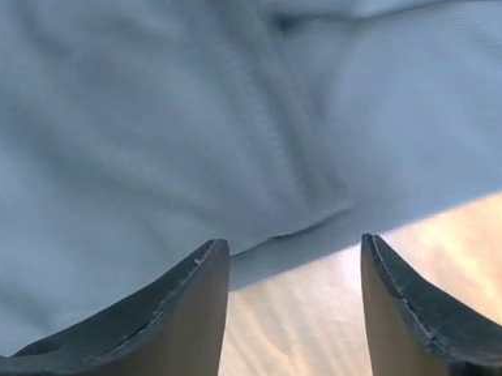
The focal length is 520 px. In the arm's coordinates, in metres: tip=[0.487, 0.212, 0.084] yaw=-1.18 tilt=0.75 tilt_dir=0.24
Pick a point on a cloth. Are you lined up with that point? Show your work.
Cloth: at (88, 60)
Spot straight below the gripper: (279, 214)
Offset right in the picture ≈ -0.066 m
Offset up in the picture ≈ 0.057 m
Picture right, in the arm's axes = (cos(yaw), sin(yaw)) = (cos(-1.18), sin(-1.18)) = (0.381, -0.925)
Picture up, in the arm's axes = (-sin(yaw), cos(yaw)) = (0.925, 0.381)
Move = offset right × picture right + offset up × picture up = -0.066 × (0.381, -0.925) + 0.057 × (0.925, 0.381) = (0.028, 0.083) m
Target = tip + move = (0.487, 0.212) + (0.028, 0.083) = (0.515, 0.295) m
Length of the move = √(0.028² + 0.083²) = 0.088 m
Lined up (within 0.02 m)? 0.088 ≥ 0.02, so no
